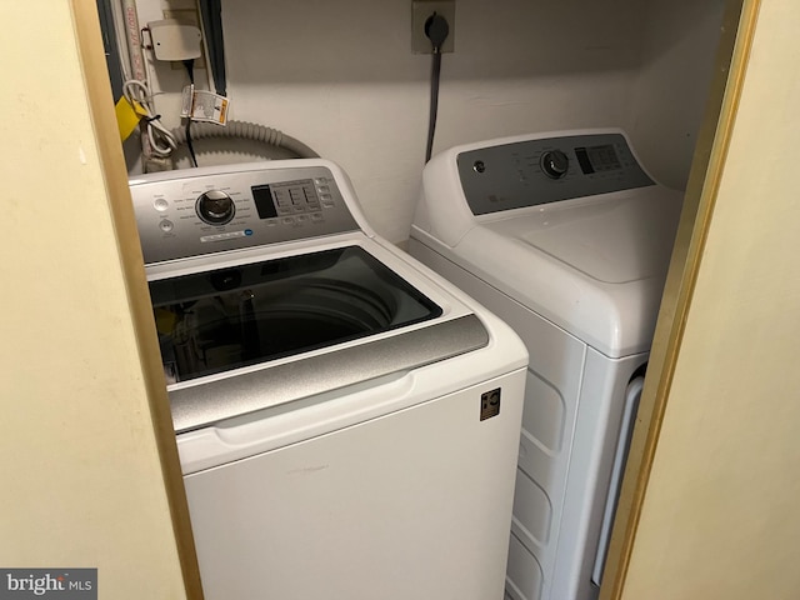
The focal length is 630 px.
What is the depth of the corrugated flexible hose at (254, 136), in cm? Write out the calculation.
Edge pixels: (171, 131), (311, 148)
Physical span ≈ 30.6 cm
Apparent span = √((311 − 171)² + (148 − 131)²) = 141 px
Depth = focal length × physical span / apparent span = 630 × 30.6 / 141 = 136.7 cm
